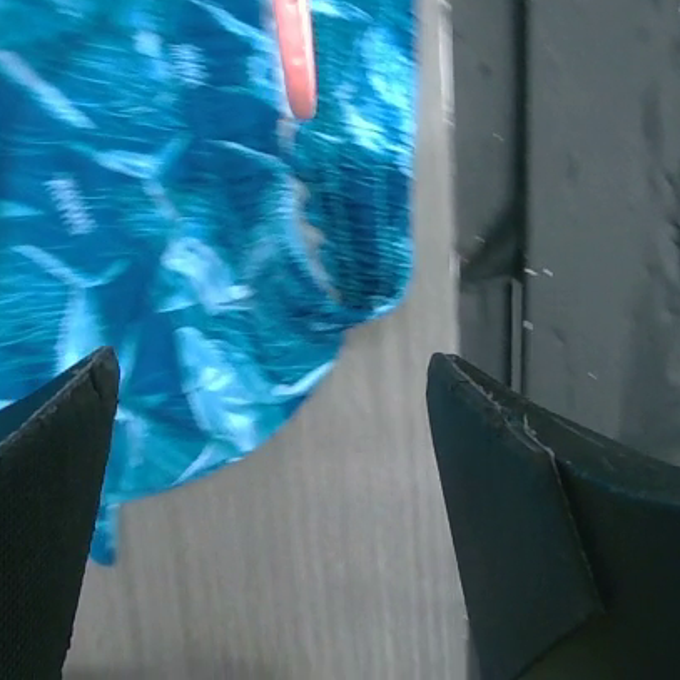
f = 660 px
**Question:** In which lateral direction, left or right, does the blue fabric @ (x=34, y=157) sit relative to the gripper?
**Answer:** left

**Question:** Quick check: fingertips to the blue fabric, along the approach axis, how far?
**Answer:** 12.3 cm

